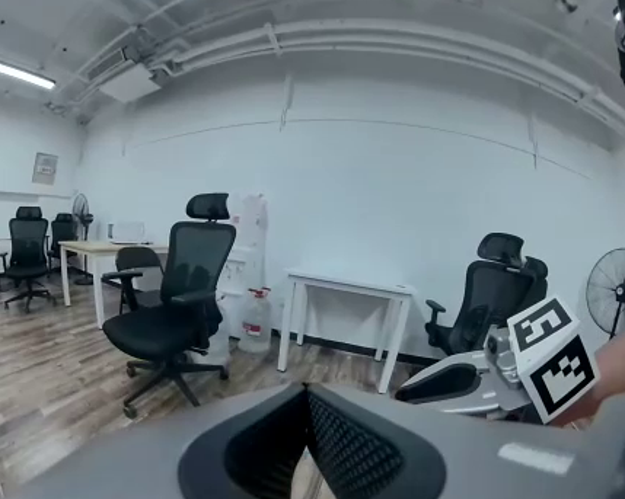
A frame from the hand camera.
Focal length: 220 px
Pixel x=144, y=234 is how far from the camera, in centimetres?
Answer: 247.5cm
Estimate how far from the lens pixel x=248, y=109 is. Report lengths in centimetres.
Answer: 215.8cm
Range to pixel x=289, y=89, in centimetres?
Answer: 206.2cm
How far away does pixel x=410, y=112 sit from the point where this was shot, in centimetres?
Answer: 181.5cm
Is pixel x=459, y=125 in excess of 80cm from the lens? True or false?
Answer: true
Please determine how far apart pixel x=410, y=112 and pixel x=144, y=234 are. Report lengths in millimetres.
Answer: 3309mm
